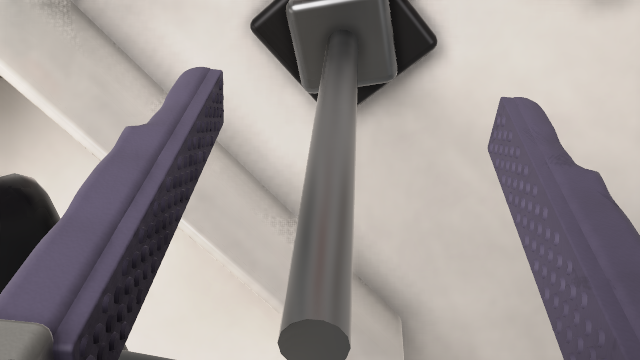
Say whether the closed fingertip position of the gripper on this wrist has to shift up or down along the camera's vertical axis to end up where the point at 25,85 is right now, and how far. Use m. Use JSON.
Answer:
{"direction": "up", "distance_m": 0.036}

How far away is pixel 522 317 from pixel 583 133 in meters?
0.201

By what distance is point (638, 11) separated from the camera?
409 millimetres

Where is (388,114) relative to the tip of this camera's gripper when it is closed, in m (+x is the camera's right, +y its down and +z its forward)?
(0.043, -0.032, 0.297)

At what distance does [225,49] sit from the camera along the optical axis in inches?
17.46

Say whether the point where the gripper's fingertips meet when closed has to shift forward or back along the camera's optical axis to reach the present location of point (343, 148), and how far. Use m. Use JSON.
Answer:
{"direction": "forward", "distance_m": 0.093}

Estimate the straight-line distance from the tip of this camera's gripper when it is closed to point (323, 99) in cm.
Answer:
14.1

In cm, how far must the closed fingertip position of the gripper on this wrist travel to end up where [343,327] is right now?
6.4

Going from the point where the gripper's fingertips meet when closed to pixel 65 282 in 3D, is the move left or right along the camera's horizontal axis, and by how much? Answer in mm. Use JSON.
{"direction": "left", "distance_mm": 49}

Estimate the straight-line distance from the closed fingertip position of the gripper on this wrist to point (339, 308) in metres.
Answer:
0.060

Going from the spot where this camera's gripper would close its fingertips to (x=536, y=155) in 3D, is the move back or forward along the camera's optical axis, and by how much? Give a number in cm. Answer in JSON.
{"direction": "back", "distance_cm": 3.3}

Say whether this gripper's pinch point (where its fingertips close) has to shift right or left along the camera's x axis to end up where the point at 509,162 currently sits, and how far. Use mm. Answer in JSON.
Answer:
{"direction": "right", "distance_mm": 37}

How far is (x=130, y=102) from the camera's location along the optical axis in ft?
1.377

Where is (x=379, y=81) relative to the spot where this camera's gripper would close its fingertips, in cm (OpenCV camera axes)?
(3.1, -5.0, 25.0)

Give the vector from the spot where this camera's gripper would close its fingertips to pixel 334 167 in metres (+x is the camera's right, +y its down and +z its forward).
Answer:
(-0.005, 0.015, 0.077)

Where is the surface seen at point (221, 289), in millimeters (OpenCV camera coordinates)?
(-96, 107, 574)

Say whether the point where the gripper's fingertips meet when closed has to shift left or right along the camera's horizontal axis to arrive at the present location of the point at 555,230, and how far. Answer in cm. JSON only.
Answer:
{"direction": "right", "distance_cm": 3.5}

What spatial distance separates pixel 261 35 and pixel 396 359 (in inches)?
11.92

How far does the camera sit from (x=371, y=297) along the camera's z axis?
551 mm

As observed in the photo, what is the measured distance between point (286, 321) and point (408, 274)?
15.26 inches
